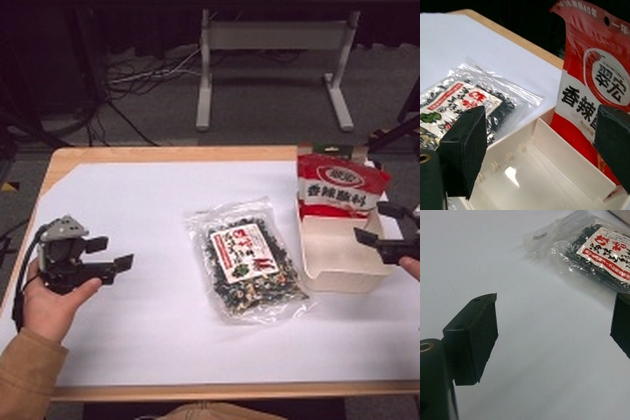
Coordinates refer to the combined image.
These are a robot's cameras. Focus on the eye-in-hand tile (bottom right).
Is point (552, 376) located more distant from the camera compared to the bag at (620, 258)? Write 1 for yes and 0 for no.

0

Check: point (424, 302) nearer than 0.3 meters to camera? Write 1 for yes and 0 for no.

1

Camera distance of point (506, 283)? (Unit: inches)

9.9 inches.

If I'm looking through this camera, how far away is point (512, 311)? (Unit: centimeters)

22.9 centimeters.

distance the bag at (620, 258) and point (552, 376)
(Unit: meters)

0.200 meters.

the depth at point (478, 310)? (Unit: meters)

0.090 meters.

